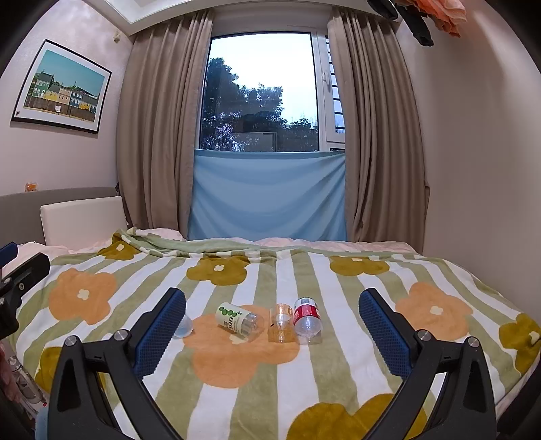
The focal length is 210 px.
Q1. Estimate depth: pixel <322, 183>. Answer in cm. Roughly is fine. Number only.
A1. 131

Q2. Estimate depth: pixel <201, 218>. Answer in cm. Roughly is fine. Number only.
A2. 127

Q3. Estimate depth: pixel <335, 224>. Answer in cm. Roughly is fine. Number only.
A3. 137

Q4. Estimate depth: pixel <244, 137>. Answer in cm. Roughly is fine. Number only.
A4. 125

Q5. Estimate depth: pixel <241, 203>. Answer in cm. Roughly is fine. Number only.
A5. 130

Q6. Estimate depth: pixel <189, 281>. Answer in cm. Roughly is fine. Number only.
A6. 68

